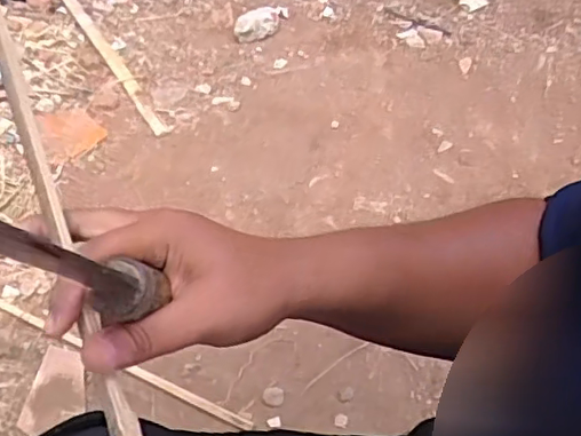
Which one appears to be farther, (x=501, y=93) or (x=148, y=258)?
(x=501, y=93)

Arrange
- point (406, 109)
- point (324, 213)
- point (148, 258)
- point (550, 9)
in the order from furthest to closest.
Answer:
point (550, 9)
point (406, 109)
point (324, 213)
point (148, 258)

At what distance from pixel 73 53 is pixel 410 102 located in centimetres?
75.3

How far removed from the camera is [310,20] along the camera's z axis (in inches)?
63.48

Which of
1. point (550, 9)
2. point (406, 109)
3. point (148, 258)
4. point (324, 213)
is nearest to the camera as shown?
point (148, 258)

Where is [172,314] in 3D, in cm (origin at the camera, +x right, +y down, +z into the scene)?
(-6.0, 4.9, 35.0)

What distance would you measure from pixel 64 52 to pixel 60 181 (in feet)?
1.255

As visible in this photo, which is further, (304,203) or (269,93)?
(269,93)

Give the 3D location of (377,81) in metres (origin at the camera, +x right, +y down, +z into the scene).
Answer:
(0.183, -0.285, 1.415)

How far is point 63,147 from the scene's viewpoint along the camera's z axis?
134.8 cm

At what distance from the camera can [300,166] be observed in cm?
134.7

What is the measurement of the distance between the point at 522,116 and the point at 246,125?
539 millimetres

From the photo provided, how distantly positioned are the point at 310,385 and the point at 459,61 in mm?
814

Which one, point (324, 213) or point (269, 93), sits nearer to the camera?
point (324, 213)

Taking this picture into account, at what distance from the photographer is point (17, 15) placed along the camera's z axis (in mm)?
1602

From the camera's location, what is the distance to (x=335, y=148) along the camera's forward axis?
4.152ft

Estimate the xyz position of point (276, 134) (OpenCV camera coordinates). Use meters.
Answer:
(-0.028, -0.165, 1.338)

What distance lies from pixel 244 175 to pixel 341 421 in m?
0.589

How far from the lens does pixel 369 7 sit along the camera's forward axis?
1.614 m

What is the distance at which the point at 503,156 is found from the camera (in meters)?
1.224

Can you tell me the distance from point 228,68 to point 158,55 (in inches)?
6.59

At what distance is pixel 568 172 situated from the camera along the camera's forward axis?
119.5cm

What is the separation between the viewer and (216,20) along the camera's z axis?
1.604m
